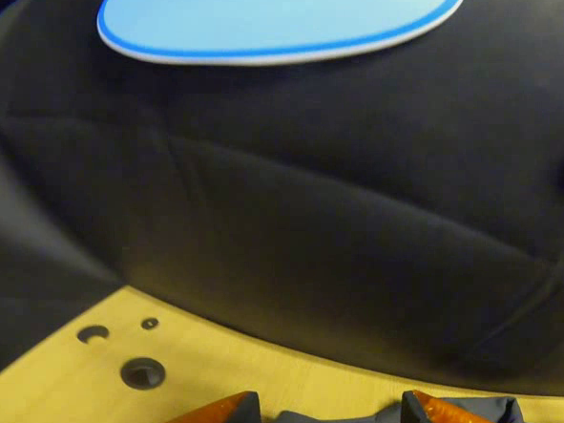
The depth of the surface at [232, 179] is 23.8 centimeters.
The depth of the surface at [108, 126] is 25.0 centimeters.
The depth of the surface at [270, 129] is 20.7 centimeters.
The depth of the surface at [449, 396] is 28.8 centimeters.
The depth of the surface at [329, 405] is 27.8 centimeters.
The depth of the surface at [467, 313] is 22.2 centimeters.
